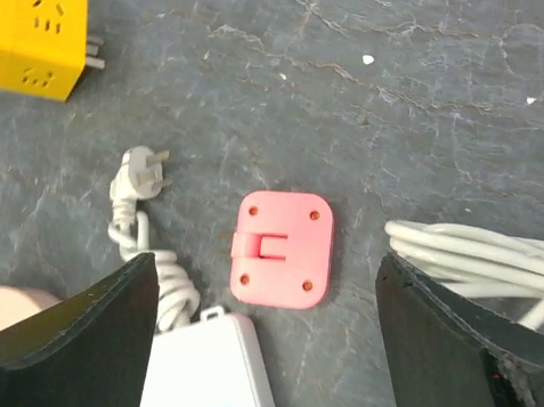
(1) Roughly where is the pink adapter relative to the camera, in cm? Use x right, y down, z forward for the axes and give x, y, z.
Solution: 0.6, 1.6, 28.1
(2) in camera coordinates (x right, y down, z forward), what is the position of the yellow outlet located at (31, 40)? use cm.
Solution: -14.9, -10.3, 30.3
